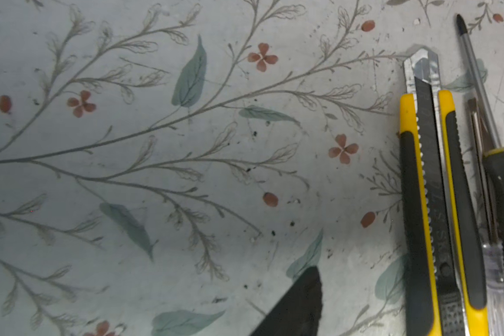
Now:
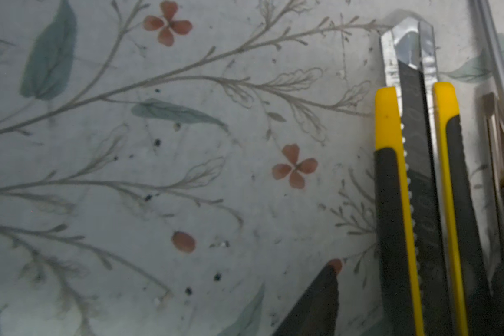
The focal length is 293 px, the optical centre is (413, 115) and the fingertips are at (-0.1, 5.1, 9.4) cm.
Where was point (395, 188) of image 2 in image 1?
[412, 158]
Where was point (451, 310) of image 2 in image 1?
[451, 241]
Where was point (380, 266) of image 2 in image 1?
[402, 216]
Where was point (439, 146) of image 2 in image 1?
[442, 132]
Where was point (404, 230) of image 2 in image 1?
[419, 186]
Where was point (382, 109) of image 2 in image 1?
[404, 107]
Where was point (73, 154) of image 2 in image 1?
[202, 141]
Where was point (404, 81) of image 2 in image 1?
[418, 90]
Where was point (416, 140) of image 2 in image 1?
[426, 128]
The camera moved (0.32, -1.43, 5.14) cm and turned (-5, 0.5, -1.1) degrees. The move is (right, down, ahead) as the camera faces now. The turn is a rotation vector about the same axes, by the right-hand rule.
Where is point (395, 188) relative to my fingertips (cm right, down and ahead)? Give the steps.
In image 1: (412, 158)
Lens distortion: small
Without the rotation = (412, 158) rotated by (5, -0.5, 1.1) degrees = (409, 132)
Disparity in y = 132 - 188 = -56 px
Pixels from centre = 132 - 115 = 17 px
Depth = (focal length * move down - pixels from centre * move ahead) / disparity = (293 * (-1.43) - 17 * 5.14) / (-56) = (-418.99 - 87.38) / (-56) = -506.37 / (-56) = 9.0 cm
Right of the camera ~ -0.6 cm
Down from the camera ~ 2.1 cm
Offset = (right, down, depth) - fingertips = (-0.6, 2.1, 9.0) - (-0.1, 5.1, 9.4) = (-0.5, -3.0, -0.4) cm
Would closing now pinch that exact spot? no
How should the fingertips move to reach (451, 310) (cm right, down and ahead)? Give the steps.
In image 1: (451, 241)
Lens distortion: small
Without the rotation = (451, 241) rotated by (5, -0.5, 1.1) degrees = (445, 212)
Disparity in y = 212 - 310 = -98 px
Pixels from centre = 212 - 115 = 97 px
Depth = (focal length * move down - pixels from centre * move ahead) / disparity = (293 * (-1.43) - 97 * 5.14) / (-98) = (-418.99 - 498.58) / (-98) = -917.57 / (-98) = 9.4 cm
Right of the camera ~ 1.2 cm
Down from the camera ~ 5.8 cm
Offset = (right, down, depth) - fingertips = (1.2, 5.8, 9.4) - (-0.1, 5.1, 9.4) = (1.3, 0.7, 0.0) cm
Would closing now pinch that exact spot? yes
